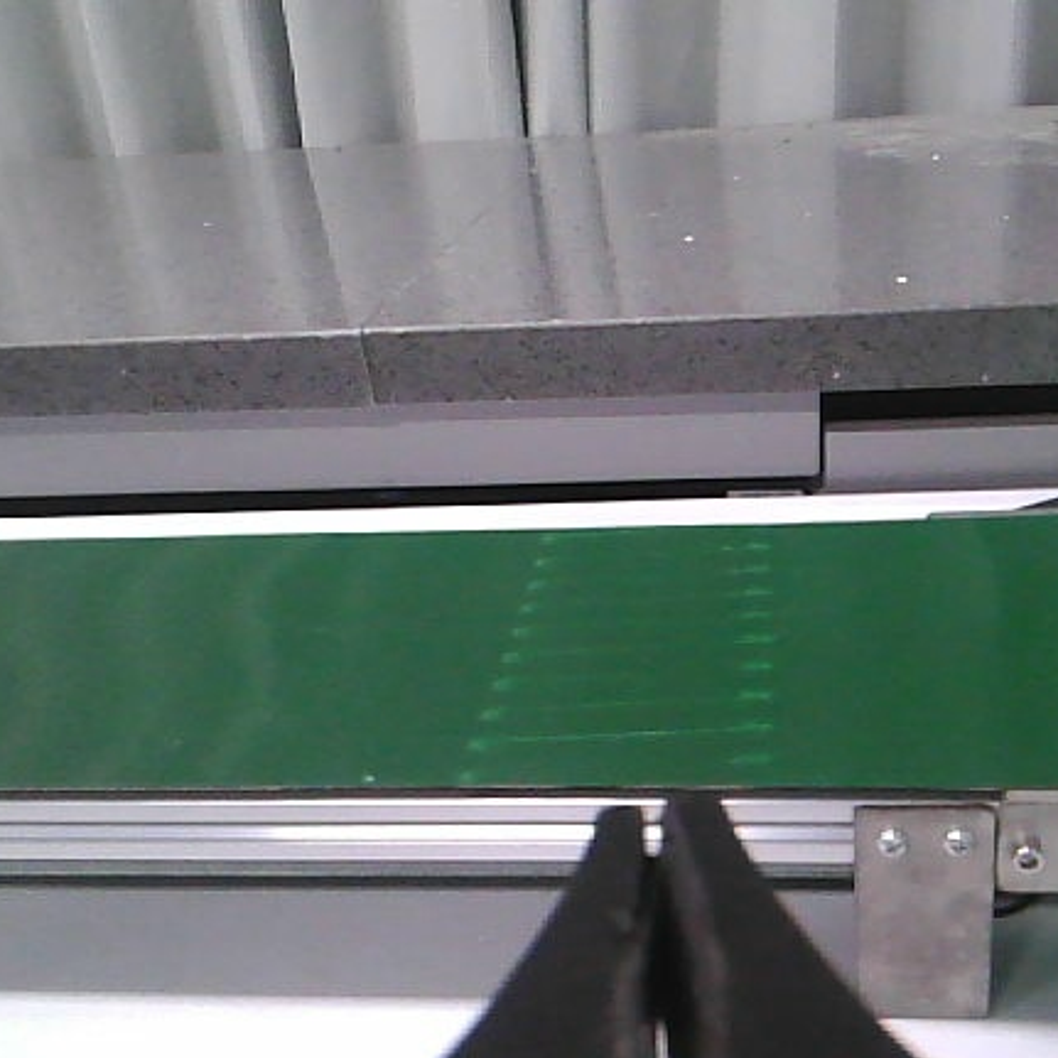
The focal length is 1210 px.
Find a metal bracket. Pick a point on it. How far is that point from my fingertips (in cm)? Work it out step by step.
Where the fingertips would meet: pixel (678, 892), depth: about 11.7 cm
Metal bracket: pixel (926, 857), depth: about 29.7 cm
Ahead = object depth - fingertip depth = 29.7 - 11.7 = 18.0 cm
Right of the fingertips: about 6.5 cm
Down from the fingertips: about 4.1 cm
Total distance = sqrt(ahead^2 + right^2 + down^2) = sqrt(18.0^2 + 6.5^2 + 4.1^2) = 19.6 cm
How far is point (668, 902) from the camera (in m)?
0.09
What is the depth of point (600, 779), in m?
0.31
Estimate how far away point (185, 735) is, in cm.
33.6
